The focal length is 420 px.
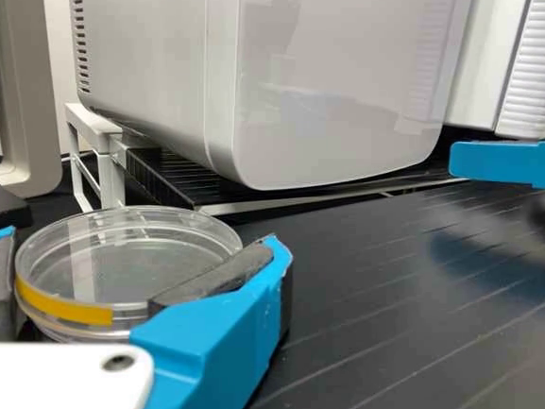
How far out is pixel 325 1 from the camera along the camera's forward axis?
0.907 feet

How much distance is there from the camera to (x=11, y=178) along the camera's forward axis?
0.28 meters

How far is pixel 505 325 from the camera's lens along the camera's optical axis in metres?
0.18

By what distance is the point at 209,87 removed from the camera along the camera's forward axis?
0.27 meters

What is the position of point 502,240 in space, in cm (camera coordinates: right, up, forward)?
(14.0, -2.2, 26.4)

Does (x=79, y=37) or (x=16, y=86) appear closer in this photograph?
(x=16, y=86)

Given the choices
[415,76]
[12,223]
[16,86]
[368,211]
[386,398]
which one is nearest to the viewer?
[386,398]

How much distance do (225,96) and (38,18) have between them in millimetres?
119

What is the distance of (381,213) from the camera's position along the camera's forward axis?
300mm

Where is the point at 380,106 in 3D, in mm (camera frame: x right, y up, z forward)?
(88, 81, 354)

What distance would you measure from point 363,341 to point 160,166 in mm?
273

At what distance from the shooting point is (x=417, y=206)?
32.1 centimetres

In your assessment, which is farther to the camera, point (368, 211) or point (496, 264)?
point (368, 211)

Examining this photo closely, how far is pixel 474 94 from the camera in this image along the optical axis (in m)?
0.45

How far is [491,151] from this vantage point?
30.5 cm

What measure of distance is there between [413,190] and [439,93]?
0.315 feet

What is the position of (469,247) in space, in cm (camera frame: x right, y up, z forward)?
(11.5, -2.5, 25.1)

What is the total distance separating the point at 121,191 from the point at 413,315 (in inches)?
17.10

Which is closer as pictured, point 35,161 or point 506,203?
point 35,161

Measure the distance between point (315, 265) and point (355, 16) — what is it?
0.605ft

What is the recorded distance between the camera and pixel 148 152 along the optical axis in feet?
1.41

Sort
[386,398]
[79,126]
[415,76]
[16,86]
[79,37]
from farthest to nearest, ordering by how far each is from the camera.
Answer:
[79,126]
[79,37]
[415,76]
[16,86]
[386,398]

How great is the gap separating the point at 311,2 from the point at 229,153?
107 millimetres
